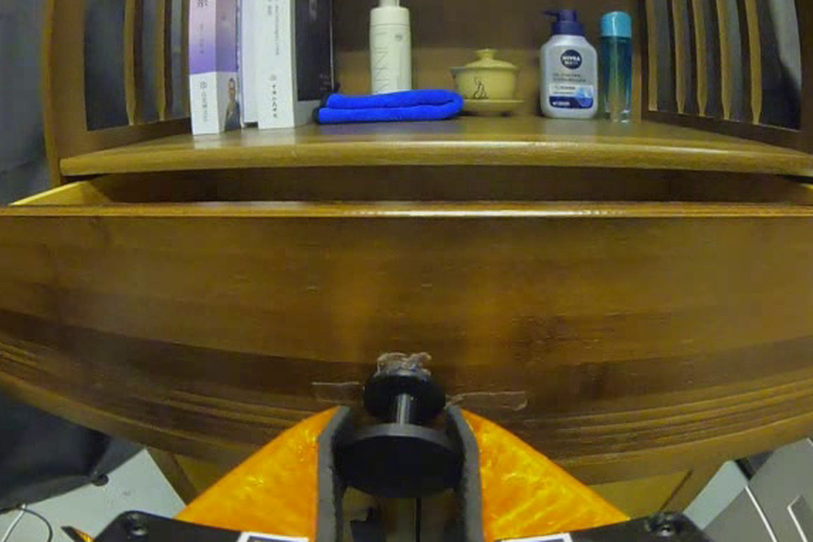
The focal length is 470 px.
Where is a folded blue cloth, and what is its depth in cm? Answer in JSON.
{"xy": [389, 107], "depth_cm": 41.2}
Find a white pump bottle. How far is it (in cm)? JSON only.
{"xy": [389, 33], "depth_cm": 44.1}
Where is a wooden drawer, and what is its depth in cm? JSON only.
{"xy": [441, 300], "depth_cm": 15.4}
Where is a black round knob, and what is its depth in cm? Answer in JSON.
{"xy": [400, 441], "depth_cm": 11.6}
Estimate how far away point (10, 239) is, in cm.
16.7
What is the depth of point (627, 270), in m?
0.15
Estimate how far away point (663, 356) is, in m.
0.16
